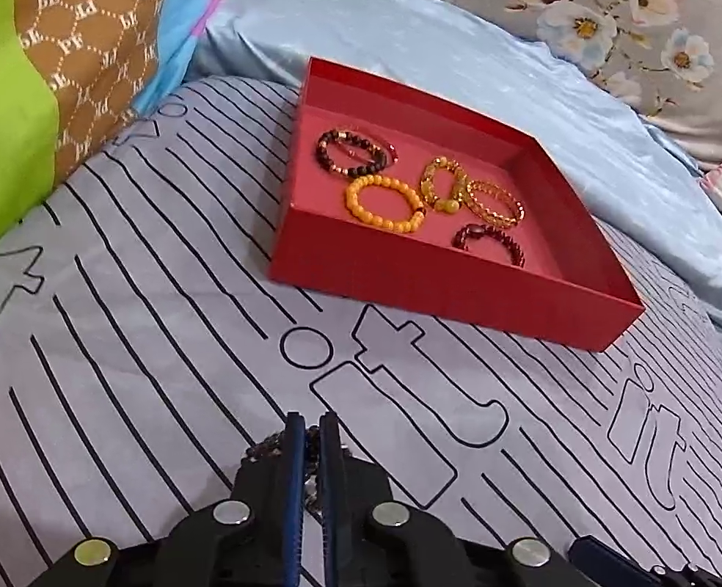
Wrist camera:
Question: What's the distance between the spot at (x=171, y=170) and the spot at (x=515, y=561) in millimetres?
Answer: 272 millimeters

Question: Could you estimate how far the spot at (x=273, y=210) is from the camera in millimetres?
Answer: 272 millimeters

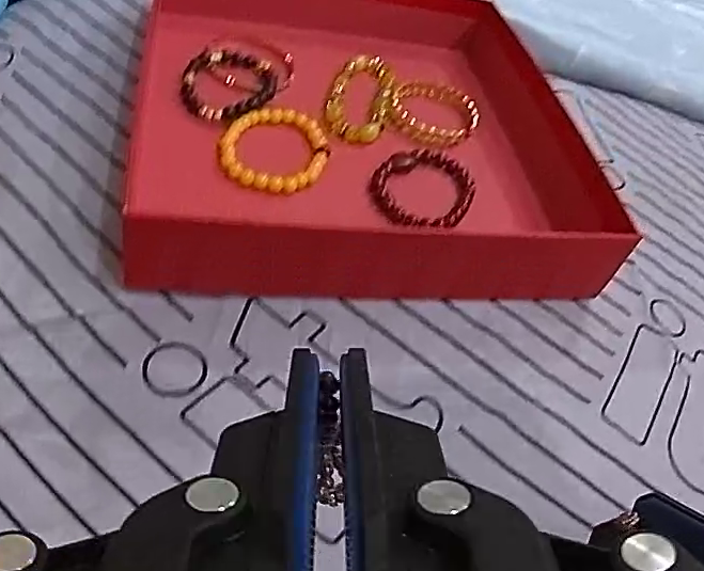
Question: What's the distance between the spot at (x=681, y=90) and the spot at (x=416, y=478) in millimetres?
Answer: 533 millimeters

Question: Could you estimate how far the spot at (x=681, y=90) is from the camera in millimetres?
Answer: 503 millimeters

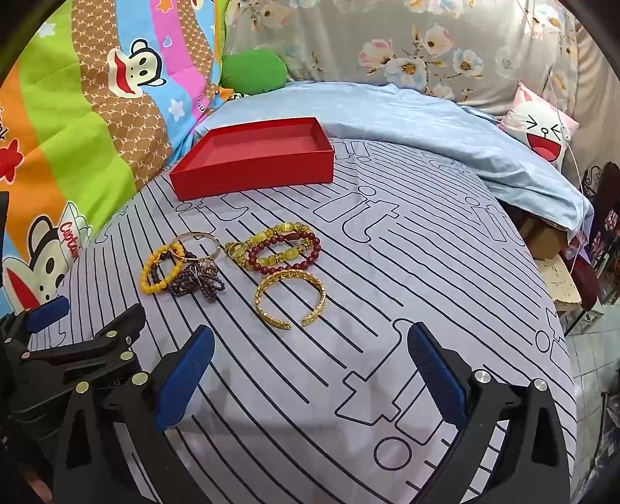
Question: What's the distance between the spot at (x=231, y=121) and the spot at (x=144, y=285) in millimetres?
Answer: 496 millimeters

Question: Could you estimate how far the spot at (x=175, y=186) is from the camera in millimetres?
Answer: 304 millimeters

